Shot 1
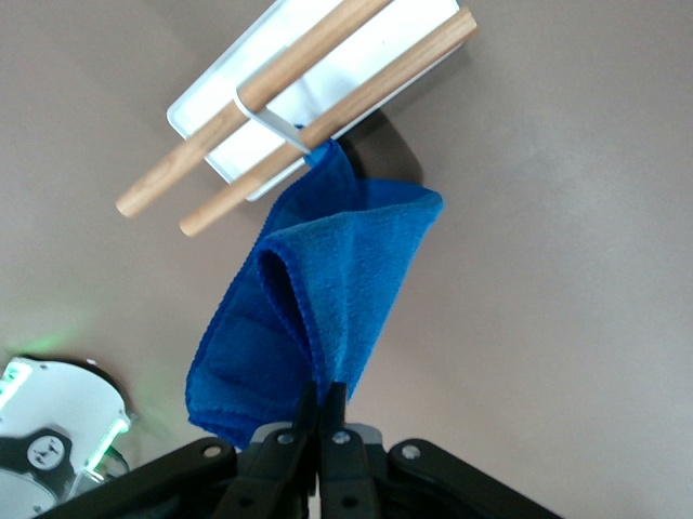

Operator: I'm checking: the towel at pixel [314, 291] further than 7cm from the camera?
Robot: Yes.
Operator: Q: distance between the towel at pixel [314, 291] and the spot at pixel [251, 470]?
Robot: Approx. 7.0cm.
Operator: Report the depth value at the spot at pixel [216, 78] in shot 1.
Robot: Approx. 34.3cm.
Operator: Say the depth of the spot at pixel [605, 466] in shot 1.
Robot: Approx. 66.1cm.
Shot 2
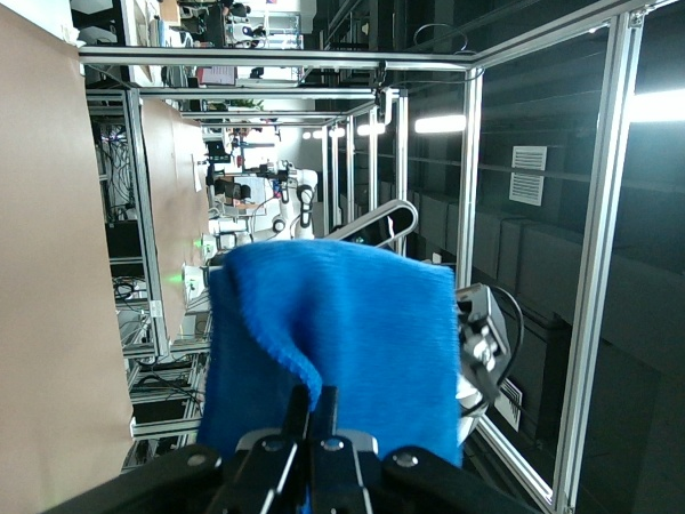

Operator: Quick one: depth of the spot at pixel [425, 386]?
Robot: Approx. 16.5cm.
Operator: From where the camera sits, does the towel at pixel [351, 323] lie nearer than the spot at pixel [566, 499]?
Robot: Yes.
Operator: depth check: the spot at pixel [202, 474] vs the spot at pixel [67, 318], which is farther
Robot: The spot at pixel [67, 318].
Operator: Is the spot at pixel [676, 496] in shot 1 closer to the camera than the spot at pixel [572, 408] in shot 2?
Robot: Yes.
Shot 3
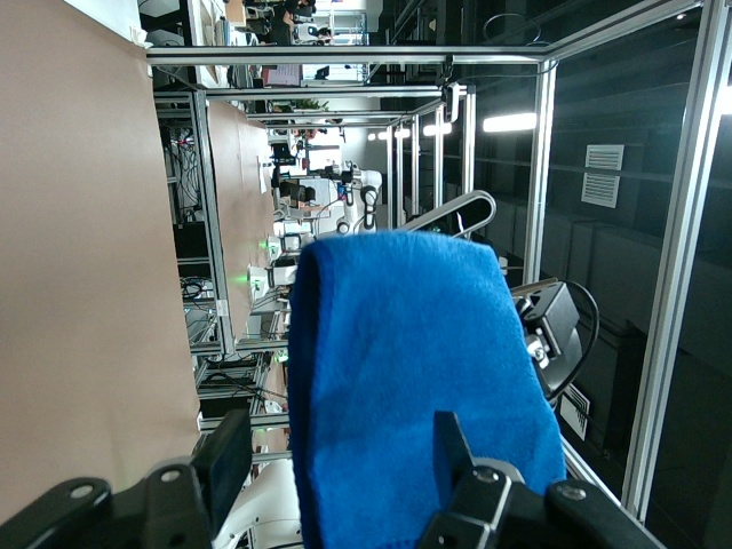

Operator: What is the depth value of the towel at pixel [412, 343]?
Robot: Approx. 17.7cm.
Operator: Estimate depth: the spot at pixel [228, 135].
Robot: Approx. 221.0cm.
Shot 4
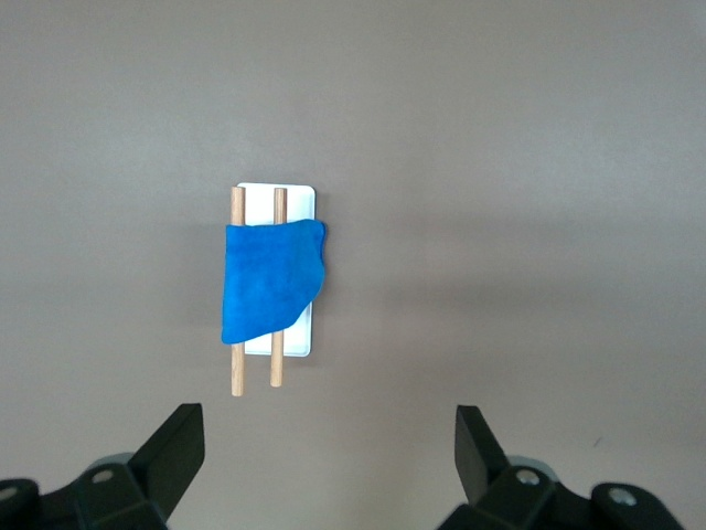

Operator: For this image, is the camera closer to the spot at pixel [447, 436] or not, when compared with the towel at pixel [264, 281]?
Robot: No.
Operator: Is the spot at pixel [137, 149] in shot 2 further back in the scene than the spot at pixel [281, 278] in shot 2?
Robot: Yes.
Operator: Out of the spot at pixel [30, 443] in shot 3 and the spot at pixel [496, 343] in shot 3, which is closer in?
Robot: The spot at pixel [496, 343] in shot 3.
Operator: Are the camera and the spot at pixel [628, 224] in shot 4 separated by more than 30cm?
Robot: Yes.
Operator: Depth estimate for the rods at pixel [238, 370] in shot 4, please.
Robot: Approx. 49.4cm.
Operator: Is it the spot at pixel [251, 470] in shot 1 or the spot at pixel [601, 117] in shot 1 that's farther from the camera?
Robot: The spot at pixel [601, 117] in shot 1.
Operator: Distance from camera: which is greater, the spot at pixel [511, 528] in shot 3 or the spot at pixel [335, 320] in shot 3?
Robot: The spot at pixel [335, 320] in shot 3.
